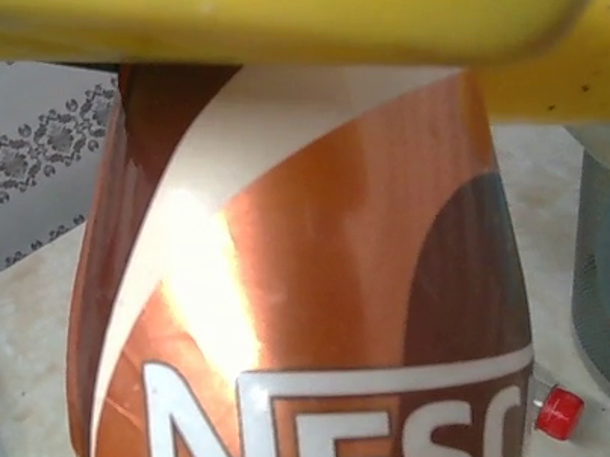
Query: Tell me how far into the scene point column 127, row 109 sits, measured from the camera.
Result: 6.5 cm, roughly.
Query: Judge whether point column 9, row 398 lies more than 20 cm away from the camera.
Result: yes
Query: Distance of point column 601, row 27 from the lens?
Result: Around 7.3 cm.
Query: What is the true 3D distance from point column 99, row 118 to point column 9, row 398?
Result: Roughly 34.5 cm.
